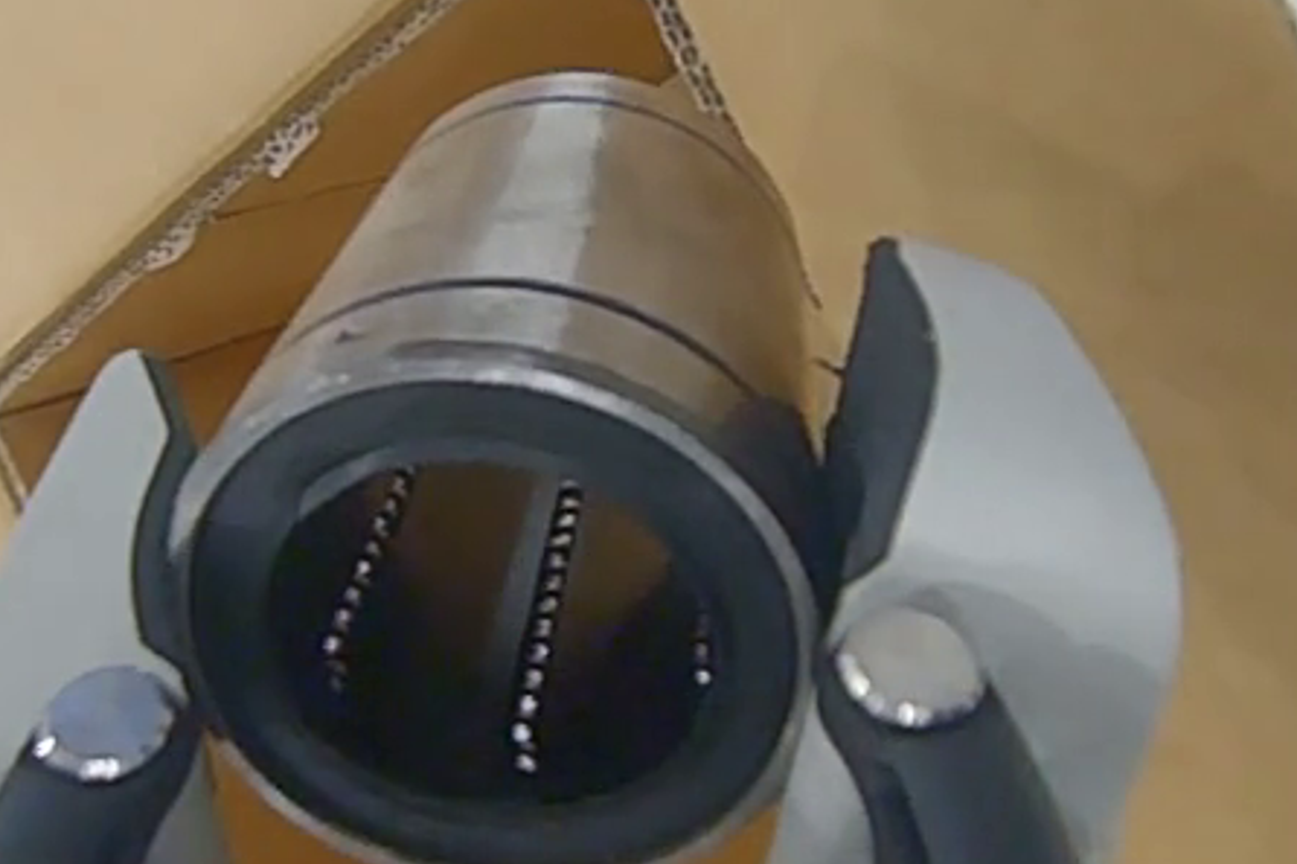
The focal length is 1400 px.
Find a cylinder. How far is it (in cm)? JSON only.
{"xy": [507, 571], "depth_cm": 11.7}
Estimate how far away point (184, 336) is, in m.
0.46
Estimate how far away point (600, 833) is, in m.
0.10
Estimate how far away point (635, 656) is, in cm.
10.8
